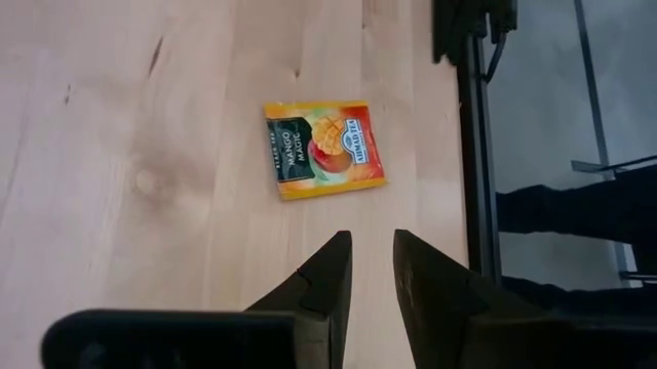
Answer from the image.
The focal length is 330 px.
- fingertip offset to the sachet: Left: 1.6 cm; up: 0.5 cm; forward: 12.3 cm
